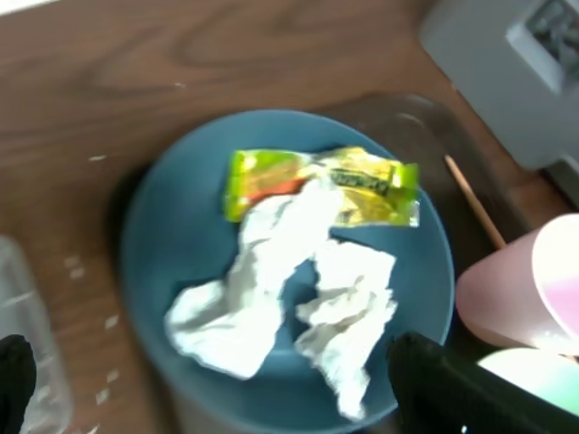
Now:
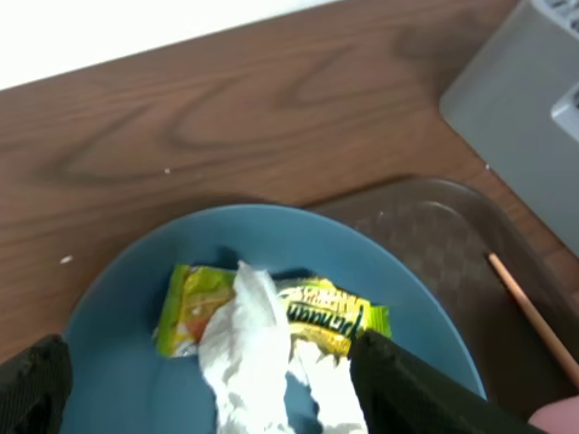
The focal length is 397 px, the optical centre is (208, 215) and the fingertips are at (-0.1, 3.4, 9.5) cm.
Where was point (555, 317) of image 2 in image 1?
[490, 204]
